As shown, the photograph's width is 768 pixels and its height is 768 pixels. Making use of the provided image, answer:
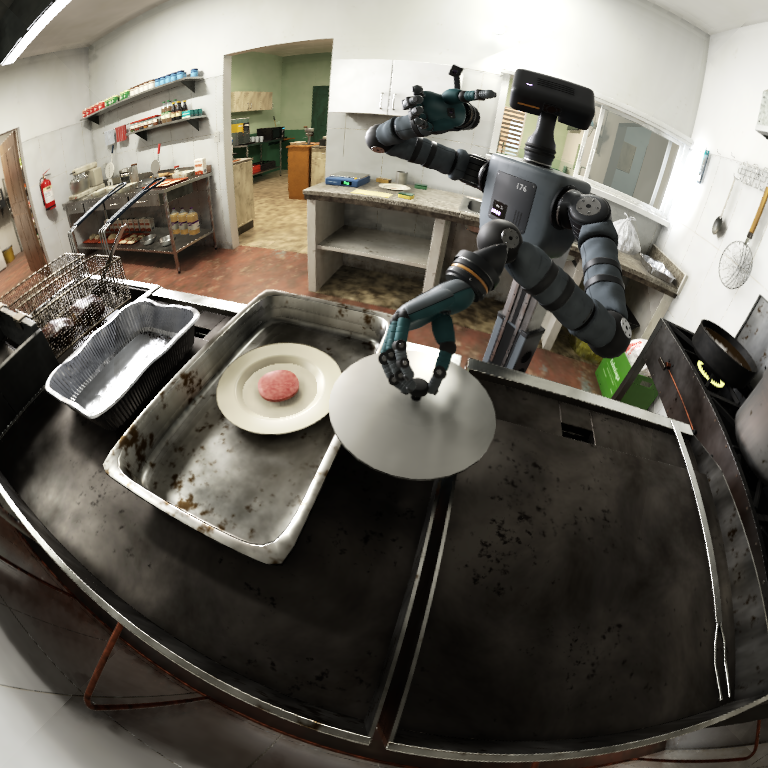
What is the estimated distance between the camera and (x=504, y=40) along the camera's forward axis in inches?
56.48

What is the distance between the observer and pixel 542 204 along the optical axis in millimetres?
612

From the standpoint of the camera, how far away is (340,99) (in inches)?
71.40

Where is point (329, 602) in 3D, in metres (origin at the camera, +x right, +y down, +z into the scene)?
(-0.067, 0.269, 0.361)

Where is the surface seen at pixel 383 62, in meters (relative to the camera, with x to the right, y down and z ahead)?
(-0.003, -2.125, 1.569)

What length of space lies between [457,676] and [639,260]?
277.9 centimetres

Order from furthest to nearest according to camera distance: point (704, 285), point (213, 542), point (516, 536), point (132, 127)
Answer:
point (132, 127)
point (704, 285)
point (516, 536)
point (213, 542)

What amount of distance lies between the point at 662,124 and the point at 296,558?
3.156 metres

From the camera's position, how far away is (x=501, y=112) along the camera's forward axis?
1.822m

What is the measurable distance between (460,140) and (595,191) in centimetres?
107.4

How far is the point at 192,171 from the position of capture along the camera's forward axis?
2.571 metres

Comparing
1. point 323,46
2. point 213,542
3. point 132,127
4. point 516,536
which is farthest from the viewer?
point 323,46

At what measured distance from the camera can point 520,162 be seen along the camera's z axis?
60.8 centimetres

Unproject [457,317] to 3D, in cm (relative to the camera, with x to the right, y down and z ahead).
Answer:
(57.3, -51.8, 260.4)

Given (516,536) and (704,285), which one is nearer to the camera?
(516,536)

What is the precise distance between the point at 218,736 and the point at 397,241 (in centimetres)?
300.6

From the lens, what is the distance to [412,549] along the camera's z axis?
0.423 m

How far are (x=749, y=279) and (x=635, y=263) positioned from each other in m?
0.926

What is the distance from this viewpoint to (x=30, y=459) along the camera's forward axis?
1.325 ft

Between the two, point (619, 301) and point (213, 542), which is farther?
point (619, 301)

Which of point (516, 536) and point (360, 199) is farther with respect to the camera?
point (360, 199)

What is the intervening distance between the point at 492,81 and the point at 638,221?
154.9 centimetres

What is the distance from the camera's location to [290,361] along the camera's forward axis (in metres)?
0.649
